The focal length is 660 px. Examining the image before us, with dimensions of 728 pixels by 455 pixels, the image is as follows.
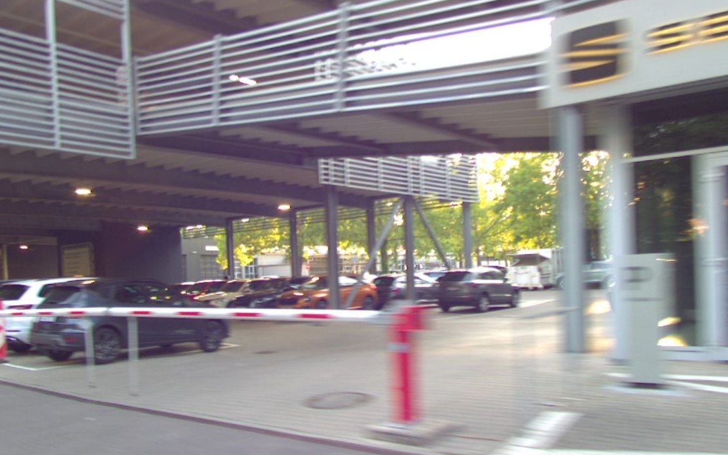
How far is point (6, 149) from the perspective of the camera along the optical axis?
60.5 feet

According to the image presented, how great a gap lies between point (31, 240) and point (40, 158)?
85.5 ft

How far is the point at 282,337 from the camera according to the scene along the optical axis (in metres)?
16.5

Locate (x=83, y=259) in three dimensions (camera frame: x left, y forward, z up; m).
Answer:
(16.70, 38.14, -1.81)

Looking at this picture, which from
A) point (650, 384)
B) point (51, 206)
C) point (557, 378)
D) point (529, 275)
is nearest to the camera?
point (650, 384)

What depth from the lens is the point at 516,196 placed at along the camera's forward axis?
42.9m

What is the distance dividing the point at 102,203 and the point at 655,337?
24011 millimetres

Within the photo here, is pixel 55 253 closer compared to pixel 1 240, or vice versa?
pixel 1 240

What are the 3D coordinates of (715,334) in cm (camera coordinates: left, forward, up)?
(-413, 800, -124)

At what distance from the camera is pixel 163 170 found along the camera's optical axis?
2273 centimetres

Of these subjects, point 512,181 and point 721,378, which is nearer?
point 721,378

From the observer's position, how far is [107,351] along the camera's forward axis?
11.4 meters

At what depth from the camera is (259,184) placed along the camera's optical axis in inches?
1038

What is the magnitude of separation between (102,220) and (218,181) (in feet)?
34.1

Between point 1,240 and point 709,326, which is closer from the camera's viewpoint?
point 709,326

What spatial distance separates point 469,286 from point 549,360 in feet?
50.6

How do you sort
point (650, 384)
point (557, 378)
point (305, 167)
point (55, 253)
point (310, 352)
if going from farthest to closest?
1. point (55, 253)
2. point (305, 167)
3. point (310, 352)
4. point (557, 378)
5. point (650, 384)

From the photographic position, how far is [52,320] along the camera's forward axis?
11126 millimetres

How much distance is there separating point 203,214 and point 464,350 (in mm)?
27128

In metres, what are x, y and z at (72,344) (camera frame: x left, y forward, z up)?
(5.06, 11.03, -1.96)

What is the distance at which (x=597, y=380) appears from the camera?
7.34 m

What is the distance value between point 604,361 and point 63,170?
17.1 meters

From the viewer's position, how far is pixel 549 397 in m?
6.75
